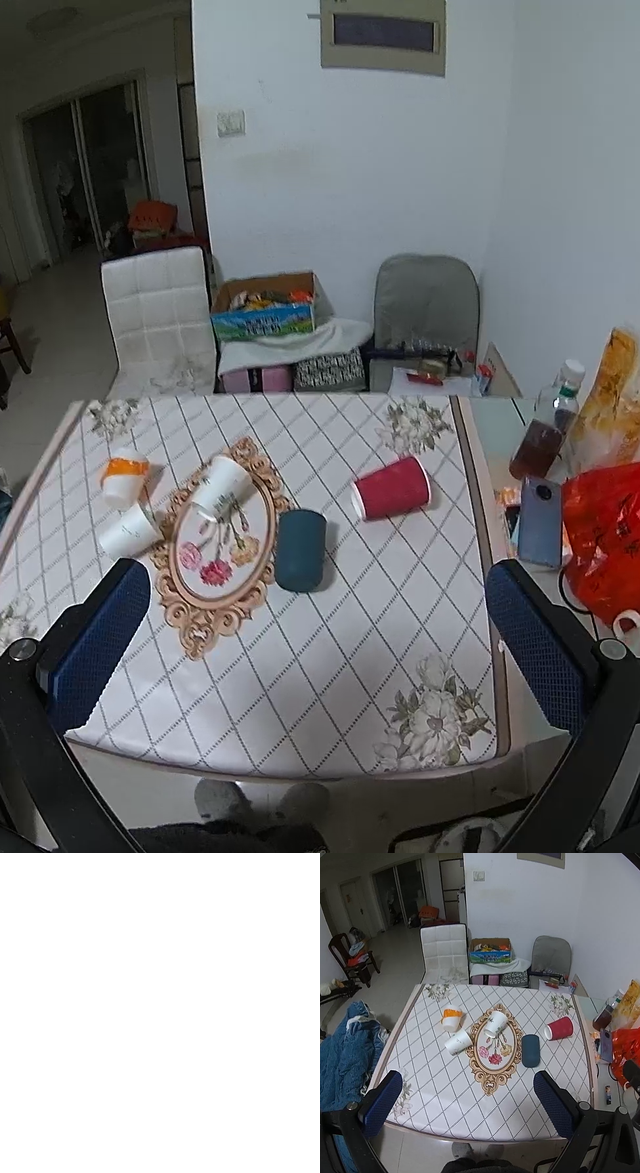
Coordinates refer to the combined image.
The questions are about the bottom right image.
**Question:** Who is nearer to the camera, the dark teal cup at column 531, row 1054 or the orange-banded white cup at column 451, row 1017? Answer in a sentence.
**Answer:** For the dark teal cup at column 531, row 1054 versus the orange-banded white cup at column 451, row 1017, closer to the camera is the dark teal cup.

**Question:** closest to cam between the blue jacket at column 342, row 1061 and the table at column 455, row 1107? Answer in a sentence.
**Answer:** Looking at the blue jacket at column 342, row 1061 and the table at column 455, row 1107, what sits nearer the lens is the table.

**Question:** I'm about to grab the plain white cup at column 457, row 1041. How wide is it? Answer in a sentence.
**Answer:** Measured across, the plain white cup at column 457, row 1041 comes to 2.5 in.

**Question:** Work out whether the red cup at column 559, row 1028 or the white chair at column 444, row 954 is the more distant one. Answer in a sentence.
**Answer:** Of the red cup at column 559, row 1028 and the white chair at column 444, row 954, the more remote from the camera is the white chair.

